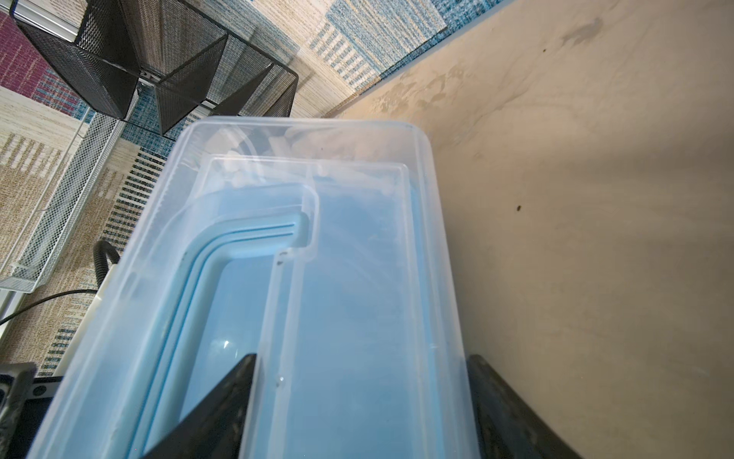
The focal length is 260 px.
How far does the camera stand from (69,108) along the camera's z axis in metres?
0.588

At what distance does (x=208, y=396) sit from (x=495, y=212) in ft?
0.600

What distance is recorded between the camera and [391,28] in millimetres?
342

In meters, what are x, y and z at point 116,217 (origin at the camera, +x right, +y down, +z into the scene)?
(-0.607, -0.022, 0.637)

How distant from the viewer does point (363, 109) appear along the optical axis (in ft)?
1.323

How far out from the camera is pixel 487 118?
214 millimetres

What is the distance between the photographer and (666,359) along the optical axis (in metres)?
0.105

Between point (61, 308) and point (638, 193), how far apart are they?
3.132 ft

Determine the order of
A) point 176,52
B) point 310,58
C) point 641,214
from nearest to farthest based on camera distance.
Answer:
point 641,214 < point 310,58 < point 176,52

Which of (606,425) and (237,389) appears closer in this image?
(237,389)

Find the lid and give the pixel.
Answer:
(358, 278)

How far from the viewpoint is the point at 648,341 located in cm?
11.0

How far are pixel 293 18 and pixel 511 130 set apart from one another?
1.180 feet

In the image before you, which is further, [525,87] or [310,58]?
[310,58]

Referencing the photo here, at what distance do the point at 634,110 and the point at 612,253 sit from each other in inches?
2.95

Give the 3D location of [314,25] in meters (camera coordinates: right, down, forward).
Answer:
(-0.071, -0.276, 0.380)

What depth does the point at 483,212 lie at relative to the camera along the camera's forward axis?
189 mm

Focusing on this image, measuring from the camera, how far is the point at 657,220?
11.9cm
